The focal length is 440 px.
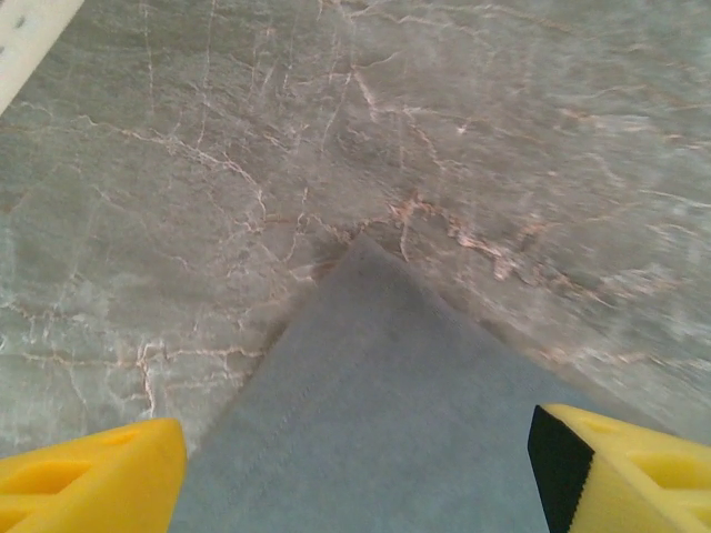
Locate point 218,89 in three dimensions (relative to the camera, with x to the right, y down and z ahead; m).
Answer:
(-0.038, -0.052, 0.126)

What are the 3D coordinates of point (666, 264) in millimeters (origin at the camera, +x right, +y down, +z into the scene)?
(91, -1, 124)

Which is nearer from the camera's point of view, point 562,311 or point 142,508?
point 142,508

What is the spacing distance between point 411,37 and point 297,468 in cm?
13.0

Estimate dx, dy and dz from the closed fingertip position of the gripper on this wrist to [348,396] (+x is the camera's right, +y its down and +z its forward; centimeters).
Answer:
(-0.2, 0.3, 3.4)

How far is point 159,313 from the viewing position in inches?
5.04

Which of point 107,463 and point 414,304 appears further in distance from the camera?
point 414,304

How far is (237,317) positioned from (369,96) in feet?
0.245

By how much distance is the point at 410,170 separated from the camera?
12.6 cm

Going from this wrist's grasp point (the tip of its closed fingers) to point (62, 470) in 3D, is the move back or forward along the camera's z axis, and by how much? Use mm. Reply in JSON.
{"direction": "back", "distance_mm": 22}

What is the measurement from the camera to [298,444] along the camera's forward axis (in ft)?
0.420

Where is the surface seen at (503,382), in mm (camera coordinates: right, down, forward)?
(45, 33, 126)

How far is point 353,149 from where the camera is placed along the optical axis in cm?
12.6

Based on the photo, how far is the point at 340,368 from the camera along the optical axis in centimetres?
12.7

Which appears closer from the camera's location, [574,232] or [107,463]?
[107,463]

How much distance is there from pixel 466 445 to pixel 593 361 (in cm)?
4.4

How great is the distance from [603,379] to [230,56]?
14.3 cm

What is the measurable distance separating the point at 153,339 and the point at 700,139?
0.168 m

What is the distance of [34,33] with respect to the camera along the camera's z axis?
0.113 metres

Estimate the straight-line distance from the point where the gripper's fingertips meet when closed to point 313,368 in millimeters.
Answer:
36

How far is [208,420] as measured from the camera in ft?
0.421

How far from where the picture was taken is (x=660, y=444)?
0.235 ft

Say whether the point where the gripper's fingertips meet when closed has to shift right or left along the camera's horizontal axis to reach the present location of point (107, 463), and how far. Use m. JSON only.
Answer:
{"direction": "left", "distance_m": 0.041}

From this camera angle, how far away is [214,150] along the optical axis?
0.127 metres

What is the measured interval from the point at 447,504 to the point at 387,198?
9.1 centimetres
